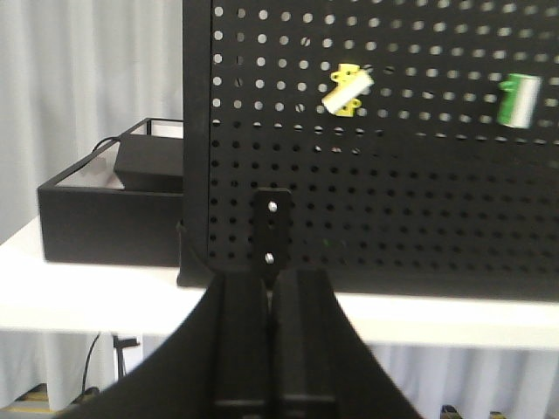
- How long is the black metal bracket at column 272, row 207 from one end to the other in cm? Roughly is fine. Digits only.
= 8
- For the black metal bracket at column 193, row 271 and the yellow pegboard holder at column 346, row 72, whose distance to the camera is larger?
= black metal bracket
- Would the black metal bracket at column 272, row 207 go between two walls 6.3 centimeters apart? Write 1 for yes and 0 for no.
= 1
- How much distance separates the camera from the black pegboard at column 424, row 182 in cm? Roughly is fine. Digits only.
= 35
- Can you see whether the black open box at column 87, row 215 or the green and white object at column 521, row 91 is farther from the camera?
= black open box
